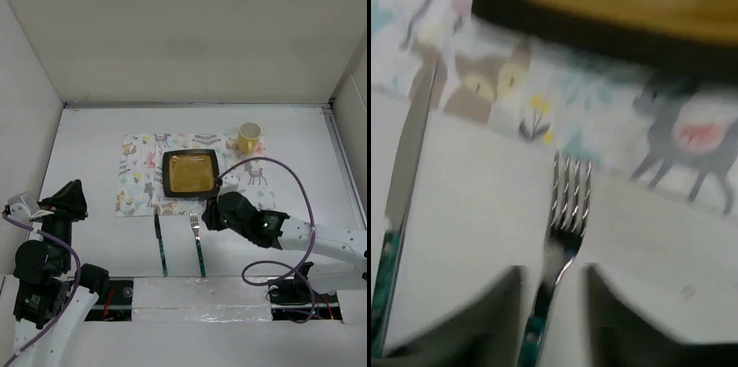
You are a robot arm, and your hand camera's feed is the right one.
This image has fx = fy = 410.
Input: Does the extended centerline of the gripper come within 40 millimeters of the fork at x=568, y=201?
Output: Nope
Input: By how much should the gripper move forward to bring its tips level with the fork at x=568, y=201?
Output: 8.8 centimeters
